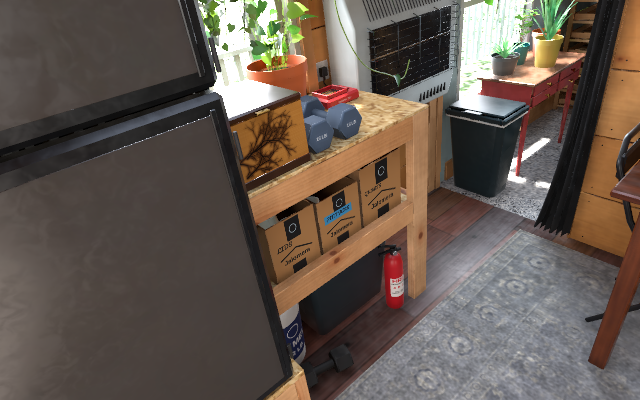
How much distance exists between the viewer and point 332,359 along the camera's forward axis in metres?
1.636

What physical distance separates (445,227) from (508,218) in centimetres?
36.7

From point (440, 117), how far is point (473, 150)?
11.08 inches

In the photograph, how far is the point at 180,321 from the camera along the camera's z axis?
2.841ft

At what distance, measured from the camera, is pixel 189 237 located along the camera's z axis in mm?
811

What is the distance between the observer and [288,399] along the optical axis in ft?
4.049

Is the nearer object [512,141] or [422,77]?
[422,77]

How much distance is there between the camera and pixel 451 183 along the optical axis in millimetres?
2752

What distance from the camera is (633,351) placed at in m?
1.561

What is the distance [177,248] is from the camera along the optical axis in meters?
0.802

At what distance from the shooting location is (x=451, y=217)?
243.2 centimetres

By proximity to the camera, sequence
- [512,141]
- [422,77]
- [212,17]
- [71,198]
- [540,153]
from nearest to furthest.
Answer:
[71,198]
[212,17]
[422,77]
[512,141]
[540,153]

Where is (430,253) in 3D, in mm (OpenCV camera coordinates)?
(594, 288, 2187)

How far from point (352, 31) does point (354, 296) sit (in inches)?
44.49

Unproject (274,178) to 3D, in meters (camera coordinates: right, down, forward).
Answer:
(-0.129, -0.061, 1.152)

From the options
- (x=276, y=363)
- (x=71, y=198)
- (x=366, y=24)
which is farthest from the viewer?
(x=366, y=24)

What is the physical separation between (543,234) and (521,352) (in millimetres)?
825

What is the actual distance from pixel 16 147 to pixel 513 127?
234.6cm

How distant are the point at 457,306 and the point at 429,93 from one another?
106.1 cm

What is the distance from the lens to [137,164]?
27.41 inches

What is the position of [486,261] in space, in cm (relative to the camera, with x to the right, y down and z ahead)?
(85.0, 31.4, 207.4)

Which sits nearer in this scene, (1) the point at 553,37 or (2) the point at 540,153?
(1) the point at 553,37

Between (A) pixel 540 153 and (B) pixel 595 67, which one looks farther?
(A) pixel 540 153
